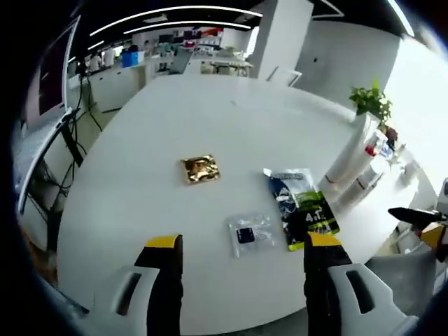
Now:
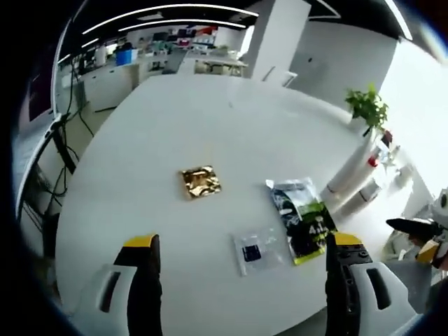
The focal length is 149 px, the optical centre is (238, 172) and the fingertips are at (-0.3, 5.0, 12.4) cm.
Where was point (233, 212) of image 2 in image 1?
[230, 197]
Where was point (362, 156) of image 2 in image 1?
[358, 142]
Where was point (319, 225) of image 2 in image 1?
[316, 214]
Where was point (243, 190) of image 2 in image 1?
[242, 178]
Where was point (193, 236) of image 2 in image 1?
[190, 218]
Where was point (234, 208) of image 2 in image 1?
[231, 193]
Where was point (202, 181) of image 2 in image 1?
[202, 168]
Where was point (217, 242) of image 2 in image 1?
[213, 226]
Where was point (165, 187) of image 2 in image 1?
[166, 175]
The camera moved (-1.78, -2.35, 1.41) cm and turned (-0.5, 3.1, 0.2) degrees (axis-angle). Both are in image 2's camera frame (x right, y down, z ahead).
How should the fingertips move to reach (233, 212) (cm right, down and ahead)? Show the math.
Same point in image 1: (230, 197)
Lens distortion: too large to triangulate
Depth by eye ≈ 22.2 cm
Right of the camera ≈ -0.7 cm
Down from the camera ≈ 6.2 cm
From the fingertips = (right, down, depth) − fingertips = (-0.7, 6.2, 22.2) − (-0.3, 5.0, 12.4) = (-0.4, 1.2, 9.8) cm
Between the fingers? no
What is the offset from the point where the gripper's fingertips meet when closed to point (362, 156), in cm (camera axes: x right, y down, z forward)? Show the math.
Same point in image 1: (358, 142)
Lens distortion: too large to triangulate
Depth by eye ≈ 18.2 cm
Right of the camera ≈ 20.9 cm
Down from the camera ≈ -2.6 cm
From the fingertips = (right, down, depth) − fingertips = (20.9, -2.6, 18.2) − (-0.3, 5.0, 12.4) = (21.2, -7.6, 5.8) cm
Between the fingers? no
